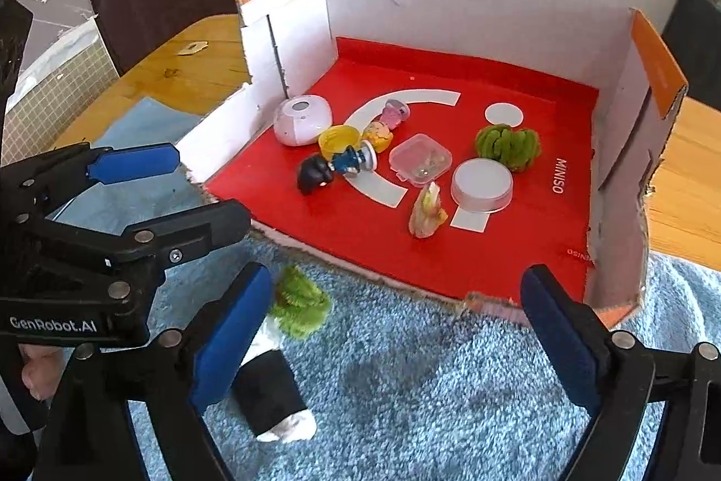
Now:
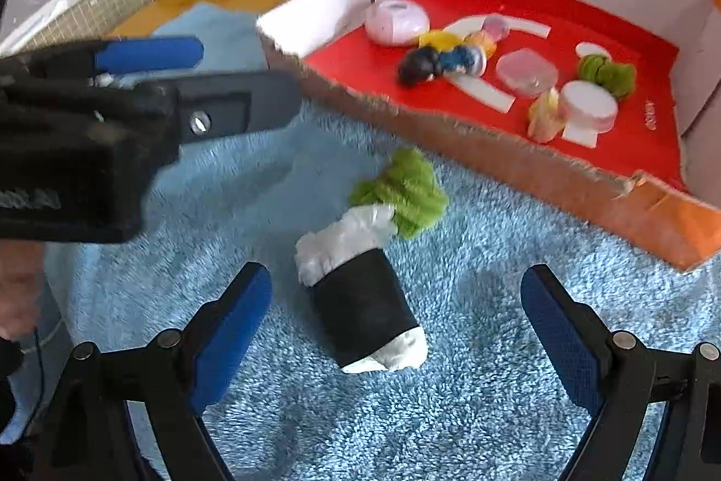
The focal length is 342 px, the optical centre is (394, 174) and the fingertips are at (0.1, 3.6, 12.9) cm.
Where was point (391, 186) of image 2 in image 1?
[278, 301]
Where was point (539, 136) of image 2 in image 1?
[418, 233]
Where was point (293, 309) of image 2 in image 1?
[222, 393]
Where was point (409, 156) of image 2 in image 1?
[289, 275]
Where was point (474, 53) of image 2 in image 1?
[365, 151]
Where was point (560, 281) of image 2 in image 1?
[433, 369]
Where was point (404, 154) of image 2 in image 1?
[286, 273]
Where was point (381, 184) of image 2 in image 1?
[271, 299]
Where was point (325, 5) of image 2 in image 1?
[234, 115]
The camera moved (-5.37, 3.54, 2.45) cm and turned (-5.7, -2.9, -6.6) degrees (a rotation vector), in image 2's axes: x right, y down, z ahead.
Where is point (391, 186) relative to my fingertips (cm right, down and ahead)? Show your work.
Same point in image 1: (278, 301)
Lens distortion: too large to triangulate
Depth ≈ 13.7 cm
Right of the camera = (x - centre x) × depth / focal length = (391 - 394) × 13.7 / 342 = -0.1 cm
Down from the camera = (y - centre y) × depth / focal length = (186 - 174) × 13.7 / 342 = 0.5 cm
From the fingertips = (right, down, depth) - fingertips = (-0.1, 0.5, 13.7) - (0.1, 3.6, 12.9) = (-0.2, -3.1, 0.8) cm
Is that point where the fingertips would close? no
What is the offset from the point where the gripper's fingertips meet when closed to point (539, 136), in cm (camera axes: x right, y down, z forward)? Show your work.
Same point in image 1: (418, 233)
Lens distortion: too large to triangulate
Depth ≈ 16.2 cm
Right of the camera ≈ 7.4 cm
Down from the camera ≈ -1.9 cm
From the fingertips = (right, down, depth) - fingertips = (7.4, -1.9, 16.2) - (0.1, 3.6, 12.9) = (7.3, -5.5, 3.3) cm
Is that point where the fingertips would close? no
